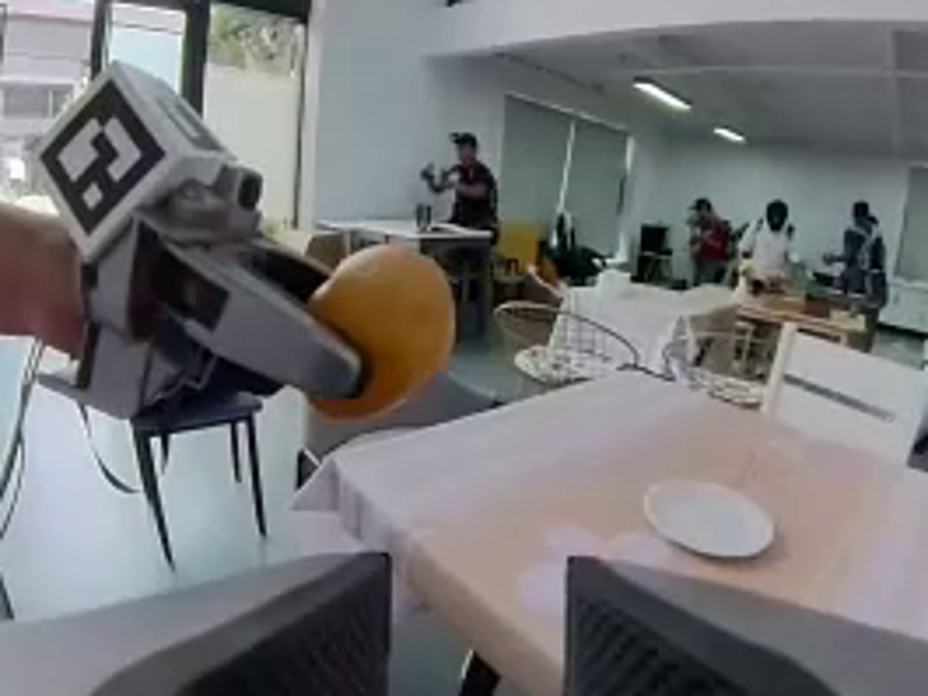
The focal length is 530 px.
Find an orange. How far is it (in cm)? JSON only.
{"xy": [390, 327], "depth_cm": 22.5}
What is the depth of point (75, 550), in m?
1.32
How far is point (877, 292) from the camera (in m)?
4.92
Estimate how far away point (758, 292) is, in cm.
395.5
